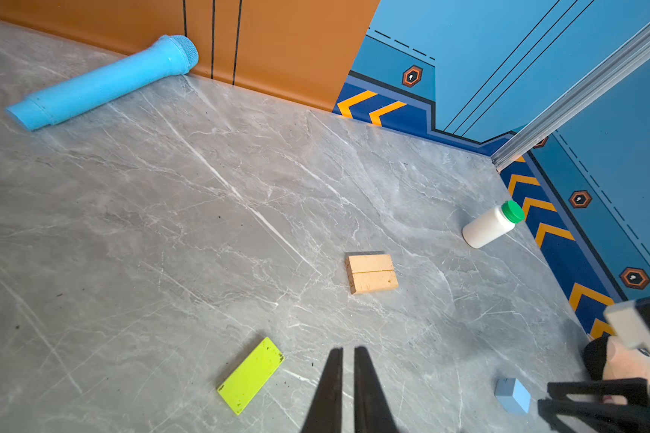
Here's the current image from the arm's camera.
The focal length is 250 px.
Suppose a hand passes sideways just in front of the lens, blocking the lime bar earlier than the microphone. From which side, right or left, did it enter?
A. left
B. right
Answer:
B
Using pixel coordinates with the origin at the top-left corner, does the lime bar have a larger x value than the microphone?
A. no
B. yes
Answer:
B
